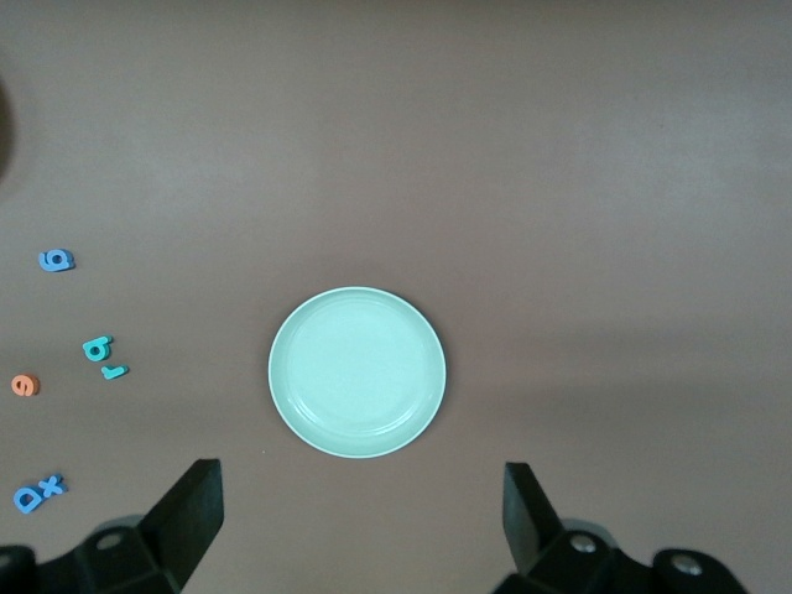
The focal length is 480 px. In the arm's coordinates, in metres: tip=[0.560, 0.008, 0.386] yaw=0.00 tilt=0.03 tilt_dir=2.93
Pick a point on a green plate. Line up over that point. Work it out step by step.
Green plate: pixel (355, 355)
Going straight down, the gripper lands at: (394, 314)
Error right in the picture ≈ -0.046 m
Error up in the picture ≈ -0.048 m
Picture right, in the arm's axes = (cos(yaw), sin(yaw)) = (cos(0.00), sin(0.00)) = (1.000, 0.000)
Picture up, in the arm's axes = (-sin(yaw), cos(yaw)) = (0.000, 1.000)
Move = error right × picture right + error up × picture up = -0.046 × (1.000, 0.000) + (-0.048) × (0.000, 1.000) = (-0.046, -0.048) m
Target = tip + move = (0.560, 0.008) + (-0.046, -0.048) = (0.514, -0.040) m
Distance to move = √((-0.046)² + (-0.048)²) = 0.066 m
Lined up before the move (within 0.02 m)? 0.066 ≥ 0.02, so no
